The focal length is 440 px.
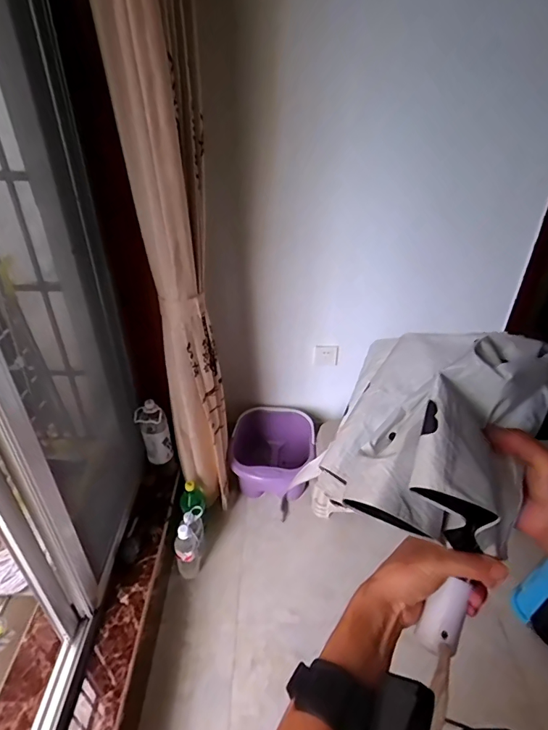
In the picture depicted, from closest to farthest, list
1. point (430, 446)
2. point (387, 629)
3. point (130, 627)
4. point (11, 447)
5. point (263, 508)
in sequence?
point (430, 446), point (387, 629), point (11, 447), point (130, 627), point (263, 508)

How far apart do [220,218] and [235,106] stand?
376 millimetres

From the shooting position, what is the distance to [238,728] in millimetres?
1088

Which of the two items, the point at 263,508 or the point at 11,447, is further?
the point at 263,508

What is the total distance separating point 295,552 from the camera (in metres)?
1.477

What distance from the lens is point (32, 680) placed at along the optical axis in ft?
3.432

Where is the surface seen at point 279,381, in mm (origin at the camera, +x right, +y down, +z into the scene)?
(25, 75, 2008)

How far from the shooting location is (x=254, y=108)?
122.7 centimetres

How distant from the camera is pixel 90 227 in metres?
1.099

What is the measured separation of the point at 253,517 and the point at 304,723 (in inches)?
52.28

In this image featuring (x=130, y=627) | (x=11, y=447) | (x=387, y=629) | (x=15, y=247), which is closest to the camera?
(x=387, y=629)

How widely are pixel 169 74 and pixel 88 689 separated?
4.479 ft

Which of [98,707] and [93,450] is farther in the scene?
[93,450]

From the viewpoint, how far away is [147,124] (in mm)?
886

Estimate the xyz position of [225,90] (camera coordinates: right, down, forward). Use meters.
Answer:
(-0.136, -0.777, 1.235)

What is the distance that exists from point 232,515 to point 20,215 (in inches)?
48.58

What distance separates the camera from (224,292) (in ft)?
5.778

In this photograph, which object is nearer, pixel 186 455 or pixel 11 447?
pixel 11 447

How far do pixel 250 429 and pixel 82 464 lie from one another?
0.685m

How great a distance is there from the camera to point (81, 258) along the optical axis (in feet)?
3.647

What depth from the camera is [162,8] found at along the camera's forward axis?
0.803 metres

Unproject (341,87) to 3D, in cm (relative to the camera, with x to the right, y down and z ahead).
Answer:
(15.2, -62.4, 98.2)

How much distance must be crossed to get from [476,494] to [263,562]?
1.341 metres
